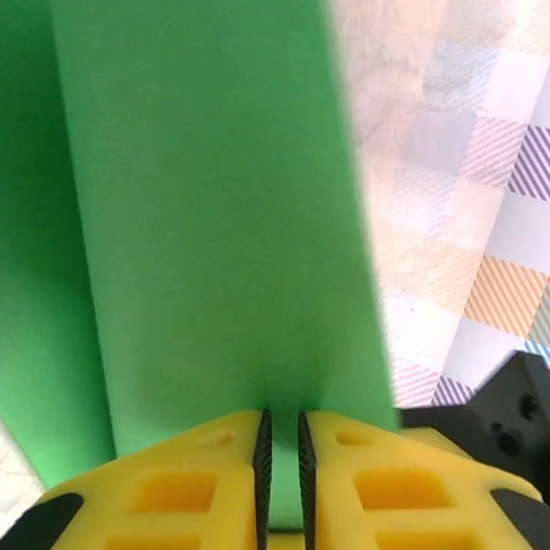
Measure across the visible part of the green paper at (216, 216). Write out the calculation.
True size ≈ 4.4 cm
Edges: (85, 236), (355, 196)
Size in pixels = √((355 - 85)² + (236 - 196)²) = 273 px
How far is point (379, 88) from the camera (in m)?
0.225
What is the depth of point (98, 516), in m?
0.058
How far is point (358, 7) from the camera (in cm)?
18.7
